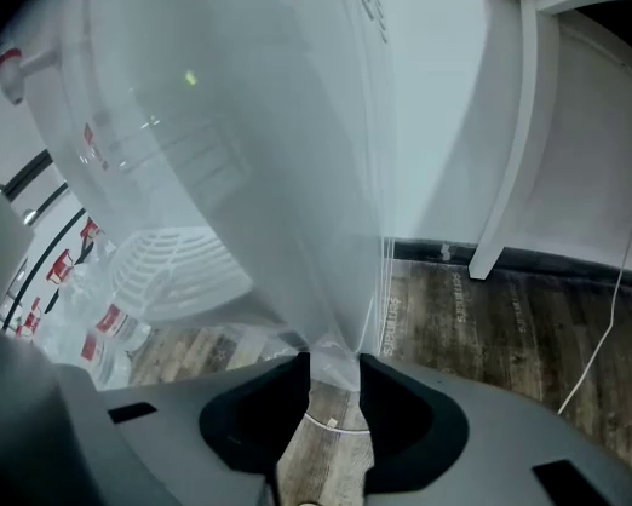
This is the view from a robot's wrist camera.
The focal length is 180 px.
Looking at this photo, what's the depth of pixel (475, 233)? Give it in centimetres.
41.8
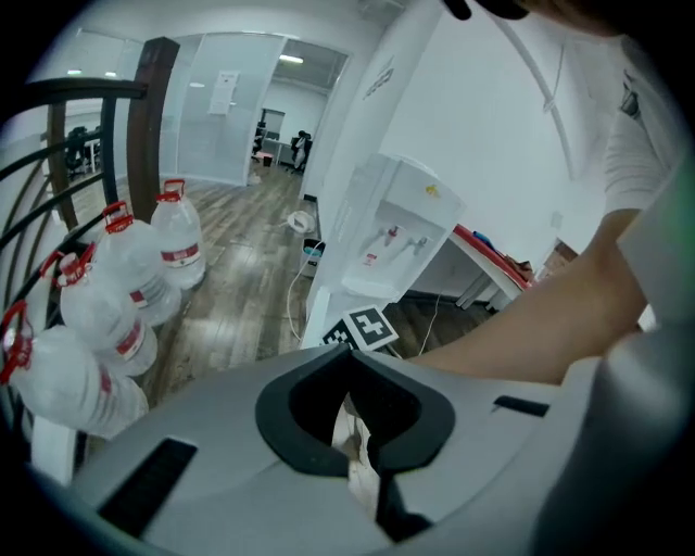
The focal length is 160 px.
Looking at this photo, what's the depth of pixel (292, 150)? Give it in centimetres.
375.9
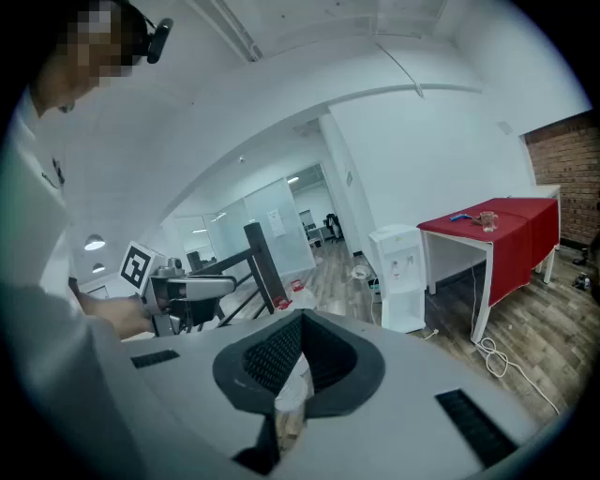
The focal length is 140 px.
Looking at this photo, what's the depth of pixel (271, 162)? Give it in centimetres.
320.8
